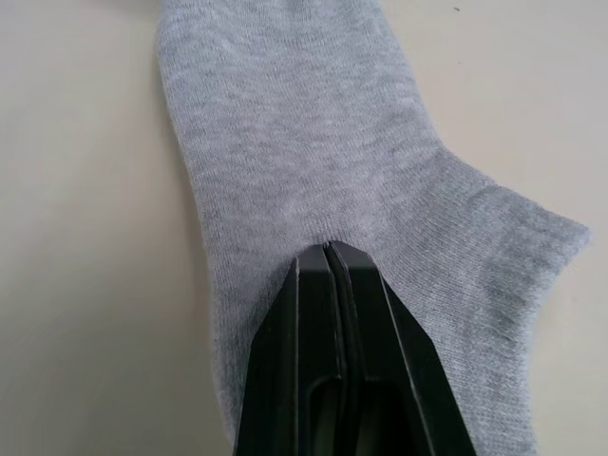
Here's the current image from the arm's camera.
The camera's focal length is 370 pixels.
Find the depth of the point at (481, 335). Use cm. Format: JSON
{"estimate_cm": 8.5}
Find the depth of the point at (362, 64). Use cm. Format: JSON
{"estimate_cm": 12.5}
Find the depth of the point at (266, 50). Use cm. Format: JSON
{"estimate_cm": 12.1}
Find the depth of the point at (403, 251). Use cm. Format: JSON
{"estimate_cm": 9.8}
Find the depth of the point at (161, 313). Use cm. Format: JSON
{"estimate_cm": 9.3}
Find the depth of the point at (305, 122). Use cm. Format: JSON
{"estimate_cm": 11.3}
